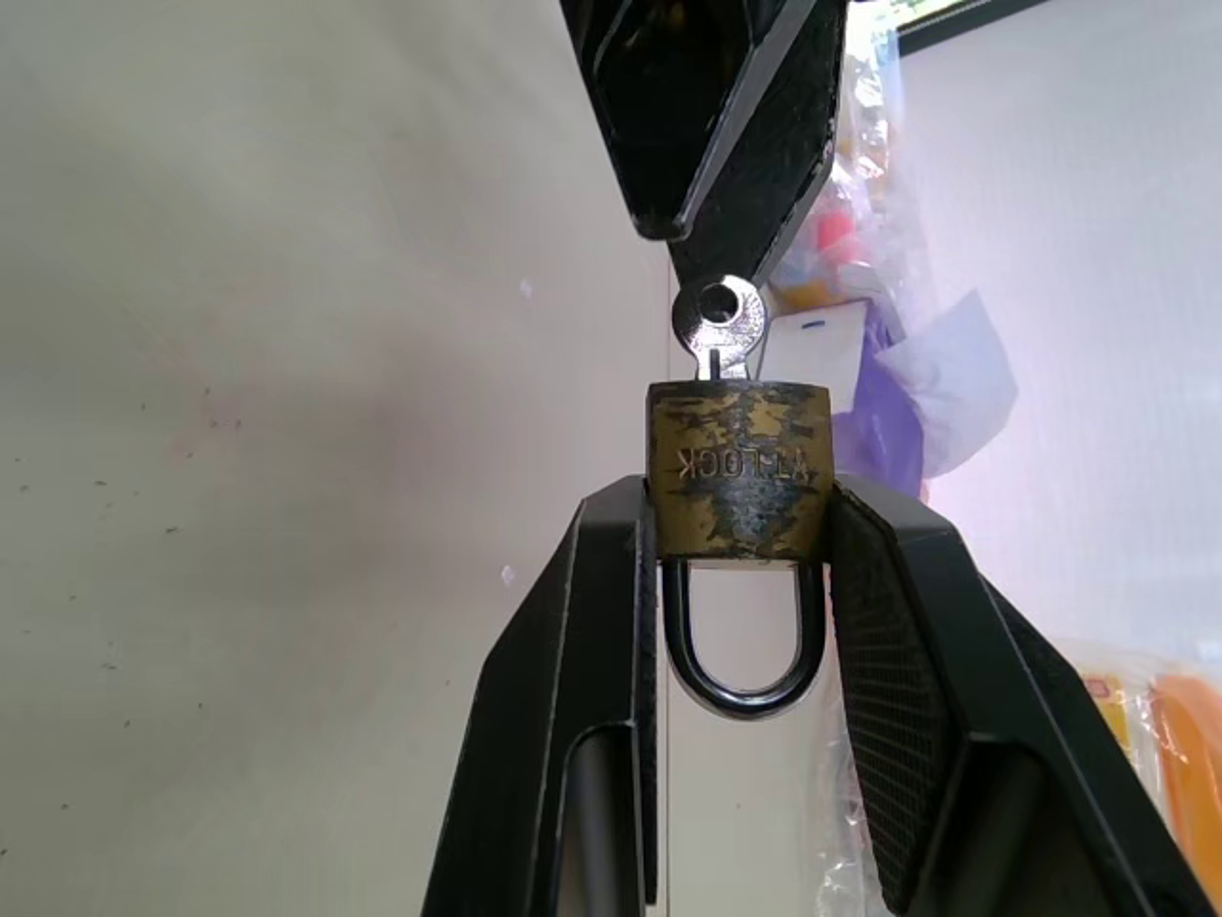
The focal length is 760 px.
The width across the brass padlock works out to 23 millimeters.
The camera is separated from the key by 106 millimeters.
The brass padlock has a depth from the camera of 94 millimeters.
